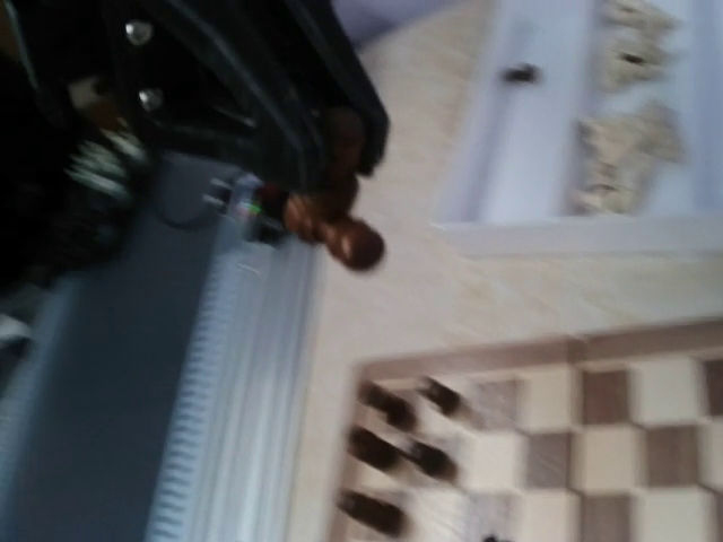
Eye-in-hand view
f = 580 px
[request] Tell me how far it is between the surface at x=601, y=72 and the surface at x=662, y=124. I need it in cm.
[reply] 8.9 cm
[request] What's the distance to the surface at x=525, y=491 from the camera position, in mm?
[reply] 261 mm
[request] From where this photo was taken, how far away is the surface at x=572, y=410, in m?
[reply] 0.270 m
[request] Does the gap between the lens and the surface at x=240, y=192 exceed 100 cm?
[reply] no
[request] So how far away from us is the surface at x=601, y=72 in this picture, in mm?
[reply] 413 mm
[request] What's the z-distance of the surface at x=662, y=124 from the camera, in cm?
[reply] 34.6 cm
